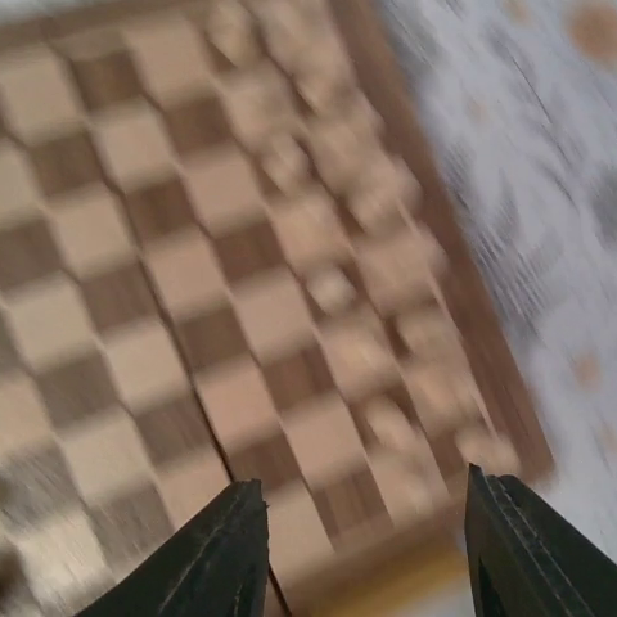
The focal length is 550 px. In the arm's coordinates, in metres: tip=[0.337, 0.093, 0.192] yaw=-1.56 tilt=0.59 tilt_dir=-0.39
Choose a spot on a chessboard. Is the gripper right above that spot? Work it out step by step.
Chessboard: pixel (169, 275)
Where the gripper would land: (295, 421)
Error right in the picture ≈ -0.055 m
Error up in the picture ≈ 0.065 m
Picture right, in the arm's axes = (cos(yaw), sin(yaw)) = (cos(-1.56), sin(-1.56)) = (0.011, -1.000)
Picture up, in the arm's axes = (-sin(yaw), cos(yaw)) = (1.000, 0.011)
Move = error right × picture right + error up × picture up = -0.055 × (0.011, -1.000) + 0.065 × (1.000, 0.011) = (0.064, 0.056) m
Target = tip + move = (0.337, 0.093) + (0.064, 0.056) = (0.401, 0.149) m
Distance to move = √(0.064² + 0.056²) = 0.085 m
Lined up (within 0.02 m)? 0.085 ≥ 0.02, so no
